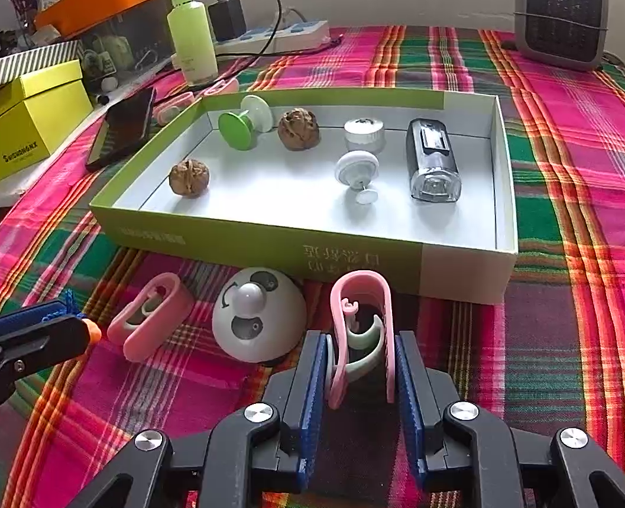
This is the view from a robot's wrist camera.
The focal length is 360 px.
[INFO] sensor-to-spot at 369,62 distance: 37.2 centimetres
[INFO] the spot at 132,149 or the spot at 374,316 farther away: the spot at 132,149
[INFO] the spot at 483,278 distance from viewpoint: 13.6 centimetres
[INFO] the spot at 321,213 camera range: 20.9 centimetres
